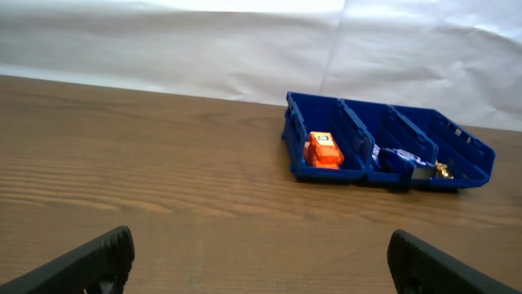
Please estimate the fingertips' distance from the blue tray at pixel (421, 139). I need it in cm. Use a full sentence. The straight-line distance between the gripper tips and the blue tray at pixel (421, 139) is 38.7 centimeters.
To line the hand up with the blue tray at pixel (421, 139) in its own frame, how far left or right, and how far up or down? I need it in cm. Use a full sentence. In the gripper frame, pointing the fingers straight at the blue tray at pixel (421, 139) calls for a shift of 22.8 centimeters right and 8.9 centimeters down.
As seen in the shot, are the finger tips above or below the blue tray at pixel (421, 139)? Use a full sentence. In the shot, the finger tips are below the blue tray at pixel (421, 139).
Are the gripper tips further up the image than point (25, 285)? Yes.
